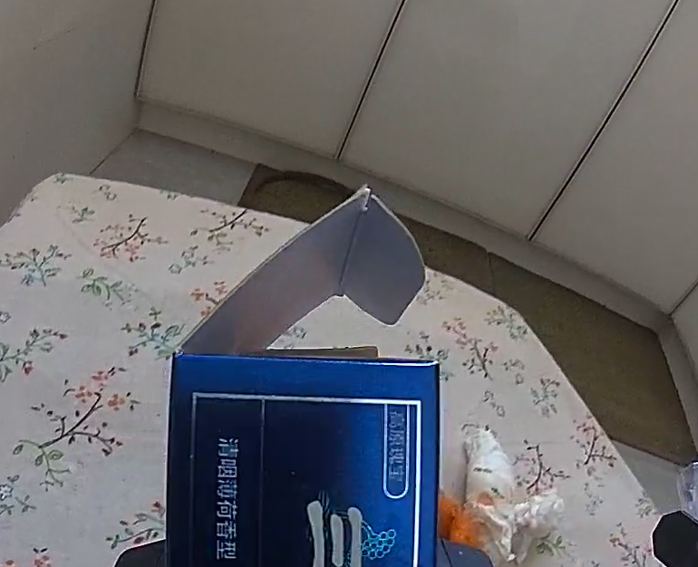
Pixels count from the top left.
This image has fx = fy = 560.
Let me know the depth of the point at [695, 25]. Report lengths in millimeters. approximately 749 millimeters
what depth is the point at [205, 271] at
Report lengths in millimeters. approximately 395 millimeters
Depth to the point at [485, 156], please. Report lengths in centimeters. approximately 97.2 centimeters
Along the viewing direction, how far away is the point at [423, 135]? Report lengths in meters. approximately 0.961 meters
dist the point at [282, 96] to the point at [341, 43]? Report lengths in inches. approximately 5.7 inches
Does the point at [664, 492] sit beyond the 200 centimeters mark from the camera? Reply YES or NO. NO
